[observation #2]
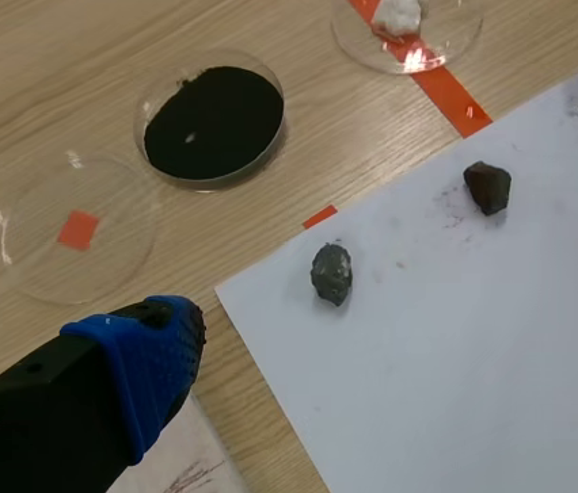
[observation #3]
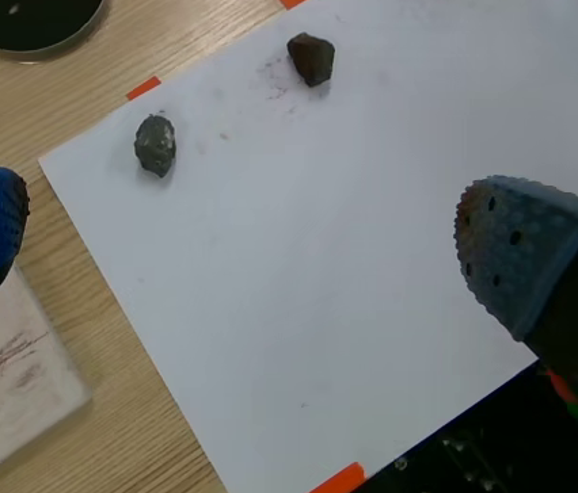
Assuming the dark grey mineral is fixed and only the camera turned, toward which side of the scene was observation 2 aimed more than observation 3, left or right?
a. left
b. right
a
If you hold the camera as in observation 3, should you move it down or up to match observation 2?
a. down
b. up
b
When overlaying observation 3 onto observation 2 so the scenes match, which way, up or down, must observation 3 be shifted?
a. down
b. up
a
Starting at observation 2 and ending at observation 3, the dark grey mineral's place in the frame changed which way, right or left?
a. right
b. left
b
